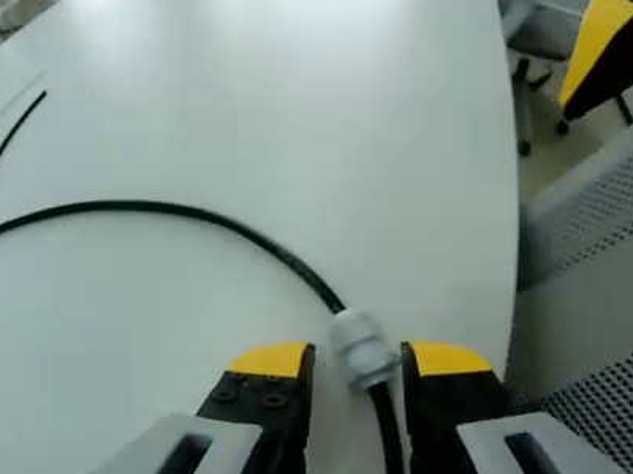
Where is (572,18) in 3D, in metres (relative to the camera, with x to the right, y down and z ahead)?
(0.773, -0.654, 0.632)

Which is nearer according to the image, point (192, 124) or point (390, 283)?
point (390, 283)

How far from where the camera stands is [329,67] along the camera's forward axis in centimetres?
24.1

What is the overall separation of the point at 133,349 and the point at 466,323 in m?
0.153

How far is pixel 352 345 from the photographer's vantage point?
0.405 ft

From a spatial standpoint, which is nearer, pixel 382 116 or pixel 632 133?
pixel 632 133

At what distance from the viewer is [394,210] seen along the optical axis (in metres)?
0.168

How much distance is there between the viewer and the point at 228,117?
214 millimetres

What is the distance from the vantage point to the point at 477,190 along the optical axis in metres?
0.171

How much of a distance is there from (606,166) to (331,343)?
148 mm

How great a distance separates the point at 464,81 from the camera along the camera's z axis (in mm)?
227

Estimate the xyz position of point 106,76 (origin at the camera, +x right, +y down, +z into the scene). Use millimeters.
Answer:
(-223, -153, 267)

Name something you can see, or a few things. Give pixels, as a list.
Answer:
- cable gland (360, 346)

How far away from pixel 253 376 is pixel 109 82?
0.315 m

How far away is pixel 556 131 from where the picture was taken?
113.1 cm

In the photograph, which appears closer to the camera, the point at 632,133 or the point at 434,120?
the point at 632,133

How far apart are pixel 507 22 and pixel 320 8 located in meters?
0.916

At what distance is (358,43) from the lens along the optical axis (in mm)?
262
